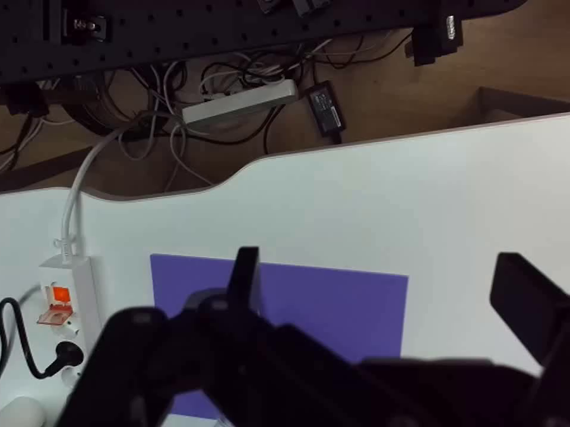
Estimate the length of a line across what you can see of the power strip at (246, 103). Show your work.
Physical size ≈ 32.3 cm
Opposite edges: (185, 121), (297, 89)
Size in pixels = √((297 - 185)² + (121 - 89)²) = 116 px
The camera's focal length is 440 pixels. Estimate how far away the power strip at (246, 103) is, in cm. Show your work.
Depth = focal length · physical size / size in pixels = 440 · 32.3 / 116 = 122.5 cm
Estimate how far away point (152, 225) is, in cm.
54.6
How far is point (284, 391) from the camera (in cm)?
8.5
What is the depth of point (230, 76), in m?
1.19
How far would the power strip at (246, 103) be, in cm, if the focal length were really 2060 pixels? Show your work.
Depth = focal length · physical size / size in pixels = 2060 · 32.3 / 116 = 573.6 cm
